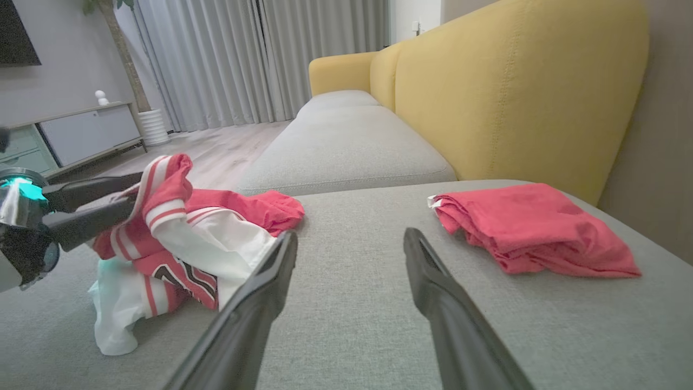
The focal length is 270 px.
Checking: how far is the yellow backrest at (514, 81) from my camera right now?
48.8 centimeters

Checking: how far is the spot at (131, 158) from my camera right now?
249.2 centimeters

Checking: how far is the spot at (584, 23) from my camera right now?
43.4 centimeters

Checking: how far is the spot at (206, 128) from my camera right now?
355.9 centimeters

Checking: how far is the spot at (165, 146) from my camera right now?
279.4 centimeters

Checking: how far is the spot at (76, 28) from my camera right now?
224.9 centimeters

